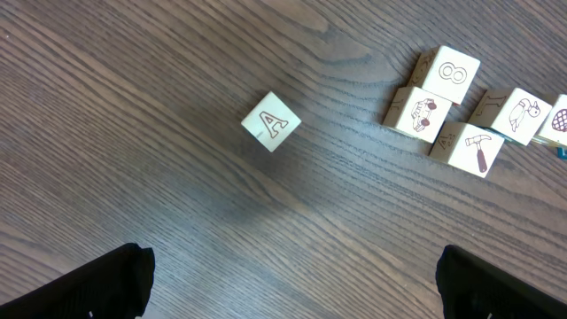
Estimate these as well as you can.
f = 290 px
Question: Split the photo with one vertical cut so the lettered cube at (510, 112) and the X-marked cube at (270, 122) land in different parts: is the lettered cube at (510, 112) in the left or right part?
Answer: right

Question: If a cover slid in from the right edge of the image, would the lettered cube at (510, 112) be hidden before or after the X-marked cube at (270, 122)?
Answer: before

